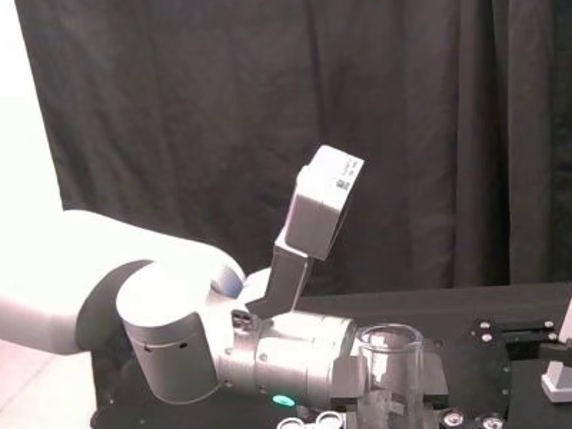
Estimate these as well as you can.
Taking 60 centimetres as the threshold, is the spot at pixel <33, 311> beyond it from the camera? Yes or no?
no
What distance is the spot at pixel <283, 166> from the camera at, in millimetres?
It's roughly 1207 millimetres from the lens.
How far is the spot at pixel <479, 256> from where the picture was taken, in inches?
Estimated at 38.6 inches.
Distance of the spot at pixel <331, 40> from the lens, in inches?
Depth: 44.0 inches.
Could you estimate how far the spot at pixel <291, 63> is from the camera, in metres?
Around 1.143 metres.
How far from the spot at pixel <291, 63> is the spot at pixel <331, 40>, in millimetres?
I get 94 millimetres.
